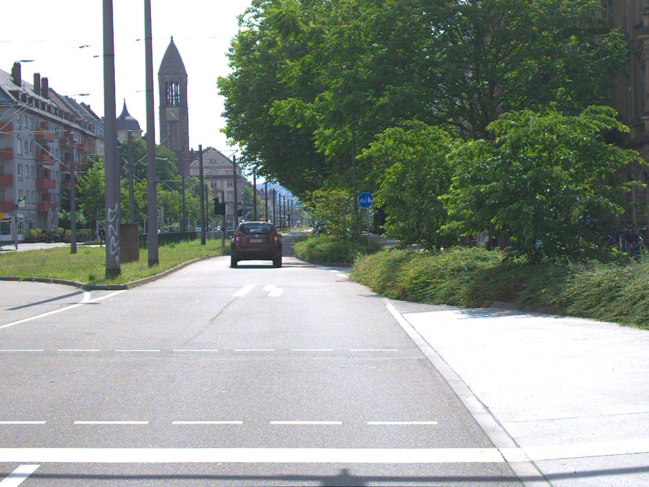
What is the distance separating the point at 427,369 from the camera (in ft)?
45.7

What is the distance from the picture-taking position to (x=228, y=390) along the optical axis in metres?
12.2

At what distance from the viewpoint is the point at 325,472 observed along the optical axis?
8.27 m

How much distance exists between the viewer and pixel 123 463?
27.9ft

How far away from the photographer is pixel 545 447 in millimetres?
9155

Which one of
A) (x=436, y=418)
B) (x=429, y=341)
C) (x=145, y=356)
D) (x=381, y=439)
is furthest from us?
(x=429, y=341)

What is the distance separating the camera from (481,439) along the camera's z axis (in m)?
9.44

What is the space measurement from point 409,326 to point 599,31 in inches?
1677

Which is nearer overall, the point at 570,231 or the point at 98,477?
the point at 98,477

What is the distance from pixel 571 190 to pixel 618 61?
30.5 m

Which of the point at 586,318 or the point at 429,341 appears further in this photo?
the point at 586,318

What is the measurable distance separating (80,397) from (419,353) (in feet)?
17.0

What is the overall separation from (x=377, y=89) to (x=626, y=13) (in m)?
11.8

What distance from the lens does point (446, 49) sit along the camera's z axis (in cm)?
5380

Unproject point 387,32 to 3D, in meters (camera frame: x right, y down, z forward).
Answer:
(2.35, -7.87, 52.22)

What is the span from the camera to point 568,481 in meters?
7.89

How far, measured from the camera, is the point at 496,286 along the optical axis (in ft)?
76.9

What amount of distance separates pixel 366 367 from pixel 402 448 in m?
4.90

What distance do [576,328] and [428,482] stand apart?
10394 millimetres

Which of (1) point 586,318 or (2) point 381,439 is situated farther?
(1) point 586,318

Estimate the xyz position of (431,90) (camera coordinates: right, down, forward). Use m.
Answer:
(3.93, -5.59, 51.03)

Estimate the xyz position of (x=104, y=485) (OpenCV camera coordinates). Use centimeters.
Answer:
(-124, 135, 784)

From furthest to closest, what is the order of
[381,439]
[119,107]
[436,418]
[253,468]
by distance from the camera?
[119,107] > [436,418] > [381,439] > [253,468]
